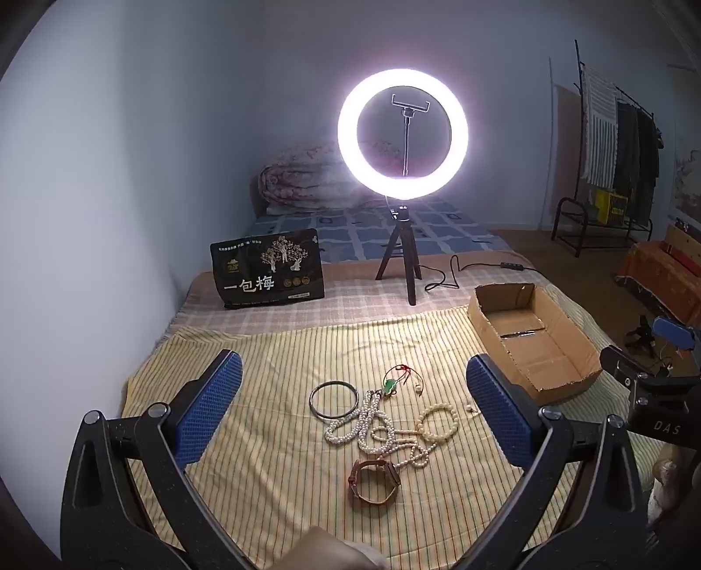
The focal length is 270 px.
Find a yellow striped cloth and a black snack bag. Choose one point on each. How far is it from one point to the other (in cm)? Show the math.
Yellow striped cloth: at (268, 475), depth ≈ 24.9 cm
Black snack bag: at (259, 270), depth ≈ 54.6 cm
Offset across the image ≈ 27.1 cm
Depth offset = 54.6 - 24.9 = 29.7 cm
Total distance = √(offset across the image² + depth offset²) = √(27.1² + 29.7²) = 40.2 cm
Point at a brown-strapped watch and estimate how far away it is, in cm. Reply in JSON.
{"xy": [385, 466], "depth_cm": 25.0}
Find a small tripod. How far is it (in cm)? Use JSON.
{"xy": [402, 230], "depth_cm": 54.7}
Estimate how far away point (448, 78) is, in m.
1.36
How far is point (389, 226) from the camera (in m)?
1.06
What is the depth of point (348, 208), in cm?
127.2
